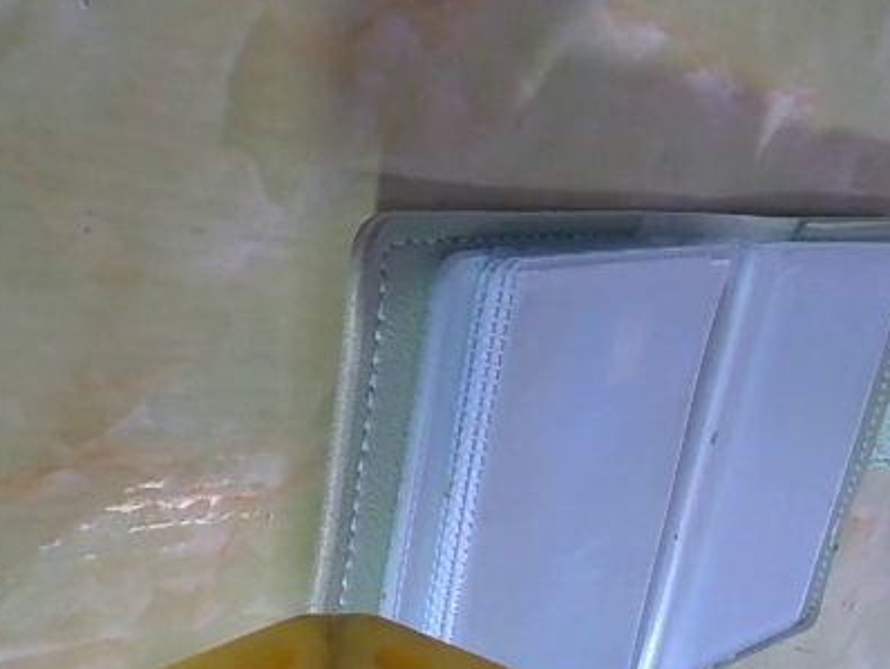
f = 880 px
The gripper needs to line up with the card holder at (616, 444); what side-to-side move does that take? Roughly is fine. For the fingers to line up with the card holder at (616, 444), the hand should shift 2 inches right.
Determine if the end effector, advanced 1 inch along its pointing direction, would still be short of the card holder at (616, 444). yes
